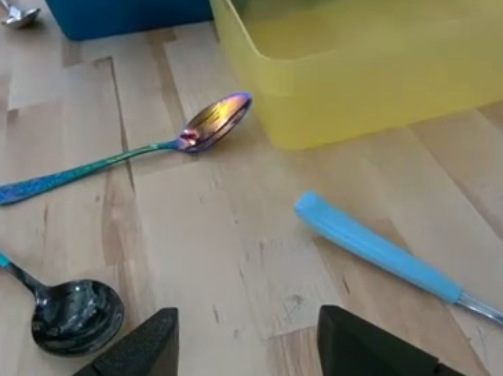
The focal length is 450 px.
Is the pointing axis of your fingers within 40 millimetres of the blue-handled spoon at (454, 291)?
Nope.
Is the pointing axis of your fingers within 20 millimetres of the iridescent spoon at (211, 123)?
Nope.
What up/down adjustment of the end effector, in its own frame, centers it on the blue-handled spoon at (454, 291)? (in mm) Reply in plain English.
For the arm to point straight at the blue-handled spoon at (454, 291), its up/down shift in the gripper's frame is 32 millimetres down.
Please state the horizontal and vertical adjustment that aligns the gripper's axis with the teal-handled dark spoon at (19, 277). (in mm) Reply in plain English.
To line the gripper up with the teal-handled dark spoon at (19, 277) in its own frame, it should move 112 millimetres left and 41 millimetres down.
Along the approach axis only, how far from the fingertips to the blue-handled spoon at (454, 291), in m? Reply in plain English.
The gripper's remaining advance to be level with the blue-handled spoon at (454, 291) is 0.086 metres.
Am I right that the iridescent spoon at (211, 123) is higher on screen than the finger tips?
Yep.
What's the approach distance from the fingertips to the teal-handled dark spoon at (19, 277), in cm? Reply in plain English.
Counting only the direction the gripper points, the teal-handled dark spoon at (19, 277) is ahead of the jaw tips by 12.1 centimetres.
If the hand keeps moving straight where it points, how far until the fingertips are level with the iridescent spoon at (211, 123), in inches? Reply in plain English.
The forward distance from the fingertips along the gripper's axis to the iridescent spoon at (211, 123) is 7.6 inches.
